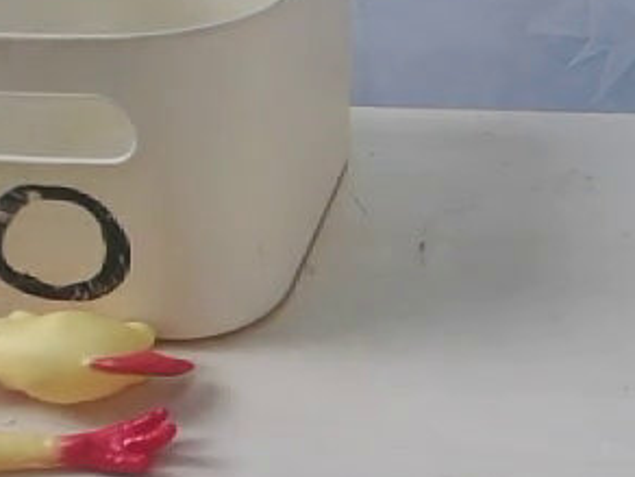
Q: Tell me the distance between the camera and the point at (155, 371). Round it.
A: 17 inches
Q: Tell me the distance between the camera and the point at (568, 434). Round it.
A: 16 inches
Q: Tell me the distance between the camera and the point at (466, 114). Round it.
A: 27 inches
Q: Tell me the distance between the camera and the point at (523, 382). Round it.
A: 17 inches
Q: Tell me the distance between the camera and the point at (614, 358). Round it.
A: 18 inches
